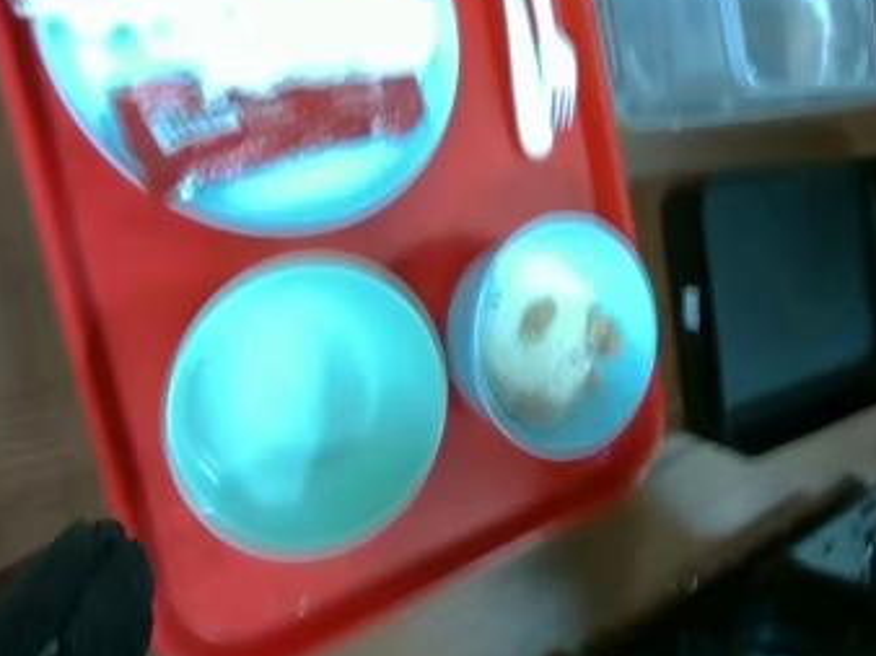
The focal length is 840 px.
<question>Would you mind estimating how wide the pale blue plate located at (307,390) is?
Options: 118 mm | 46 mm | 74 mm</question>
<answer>118 mm</answer>
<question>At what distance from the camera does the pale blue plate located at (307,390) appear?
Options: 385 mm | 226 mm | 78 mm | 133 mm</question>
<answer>385 mm</answer>
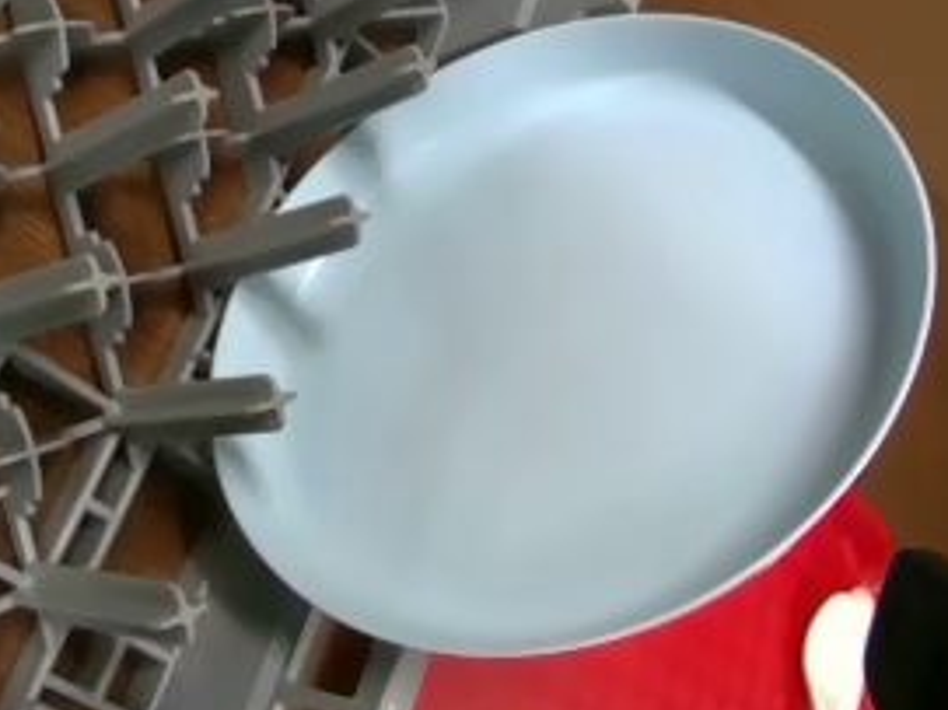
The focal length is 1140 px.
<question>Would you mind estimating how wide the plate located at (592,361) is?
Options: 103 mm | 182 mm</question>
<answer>182 mm</answer>
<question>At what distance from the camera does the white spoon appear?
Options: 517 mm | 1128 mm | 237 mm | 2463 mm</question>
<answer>517 mm</answer>
